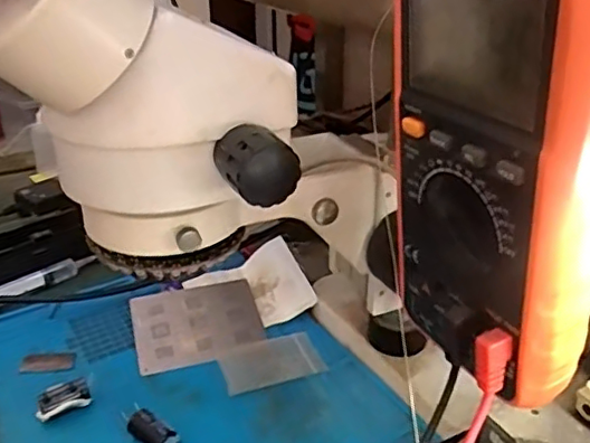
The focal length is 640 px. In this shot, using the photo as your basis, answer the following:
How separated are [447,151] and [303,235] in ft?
1.326

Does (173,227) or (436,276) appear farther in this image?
(173,227)

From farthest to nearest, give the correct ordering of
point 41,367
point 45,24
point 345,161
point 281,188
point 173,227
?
point 41,367, point 345,161, point 173,227, point 281,188, point 45,24

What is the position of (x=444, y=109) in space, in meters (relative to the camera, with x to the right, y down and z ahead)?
(0.057, -0.043, 0.242)

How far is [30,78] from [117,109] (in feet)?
0.127

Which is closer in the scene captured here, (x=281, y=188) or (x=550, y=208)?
(x=550, y=208)

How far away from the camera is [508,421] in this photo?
321mm

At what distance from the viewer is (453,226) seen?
26.0 cm

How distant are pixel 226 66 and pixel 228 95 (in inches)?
0.52

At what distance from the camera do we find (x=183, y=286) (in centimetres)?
55.2

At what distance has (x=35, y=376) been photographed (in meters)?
0.469

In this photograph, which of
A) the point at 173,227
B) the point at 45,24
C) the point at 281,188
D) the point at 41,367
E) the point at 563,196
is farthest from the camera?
the point at 41,367

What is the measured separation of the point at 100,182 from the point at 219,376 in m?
0.217

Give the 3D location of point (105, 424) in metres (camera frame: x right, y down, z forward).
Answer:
(-0.125, 0.133, 0.430)

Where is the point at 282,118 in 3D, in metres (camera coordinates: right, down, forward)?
(-0.006, -0.050, 0.301)

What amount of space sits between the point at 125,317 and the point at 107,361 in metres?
0.051

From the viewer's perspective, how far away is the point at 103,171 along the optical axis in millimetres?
295

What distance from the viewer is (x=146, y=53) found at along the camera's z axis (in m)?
0.264

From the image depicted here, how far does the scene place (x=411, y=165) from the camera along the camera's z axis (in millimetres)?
269

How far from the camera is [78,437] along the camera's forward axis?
1.386 feet

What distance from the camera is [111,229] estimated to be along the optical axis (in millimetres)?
319

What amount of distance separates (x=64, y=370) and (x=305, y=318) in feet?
0.617

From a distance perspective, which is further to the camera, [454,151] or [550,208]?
[454,151]
